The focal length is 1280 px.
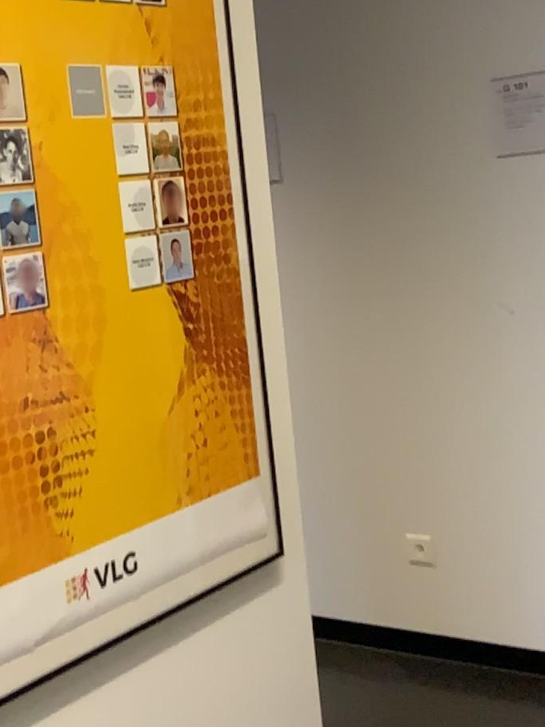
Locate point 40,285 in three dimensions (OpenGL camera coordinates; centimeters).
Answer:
(-32, 11, -172)

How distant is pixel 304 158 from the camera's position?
3906mm

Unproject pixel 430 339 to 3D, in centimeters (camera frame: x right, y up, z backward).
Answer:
(46, 7, -378)

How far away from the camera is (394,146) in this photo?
3.74m

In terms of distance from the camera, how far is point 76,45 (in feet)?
5.85

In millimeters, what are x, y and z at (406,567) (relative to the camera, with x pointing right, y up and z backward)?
(406, -621, -3970)

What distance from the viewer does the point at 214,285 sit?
6.70 feet

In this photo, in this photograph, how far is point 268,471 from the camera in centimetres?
222

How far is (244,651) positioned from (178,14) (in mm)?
1054

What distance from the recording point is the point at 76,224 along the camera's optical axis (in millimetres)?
1784

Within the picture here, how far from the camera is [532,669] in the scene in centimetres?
379

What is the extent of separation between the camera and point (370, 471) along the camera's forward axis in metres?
3.96

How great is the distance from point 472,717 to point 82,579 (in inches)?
80.2

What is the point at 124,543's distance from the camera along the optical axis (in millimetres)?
1871
